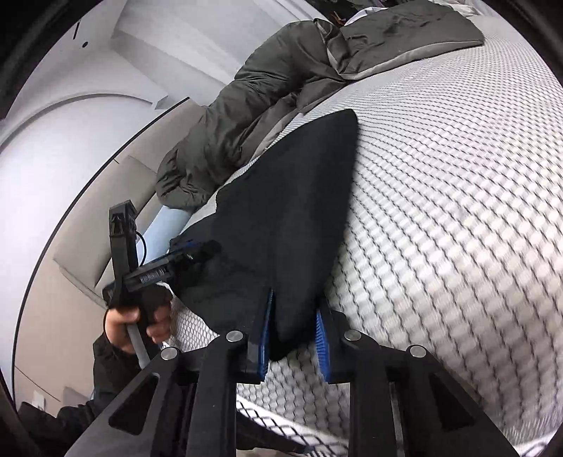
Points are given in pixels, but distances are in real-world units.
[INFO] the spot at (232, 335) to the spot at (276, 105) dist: 86.3 cm
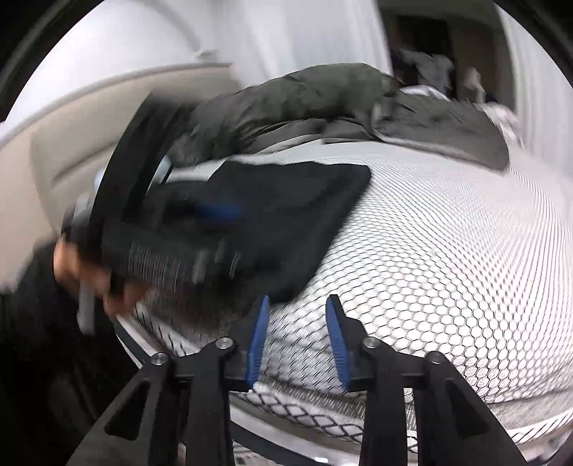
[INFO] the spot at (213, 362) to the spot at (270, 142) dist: 85.3 cm
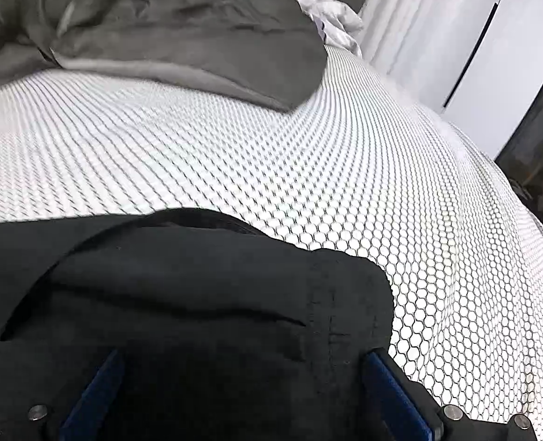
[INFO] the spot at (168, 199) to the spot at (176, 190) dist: 1.1 cm
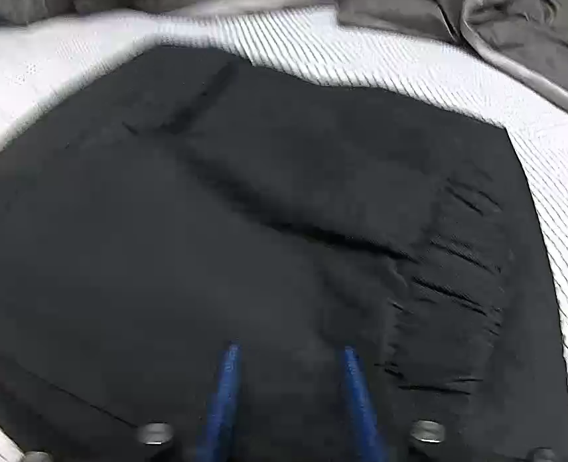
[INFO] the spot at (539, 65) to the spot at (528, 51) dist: 3.1 cm
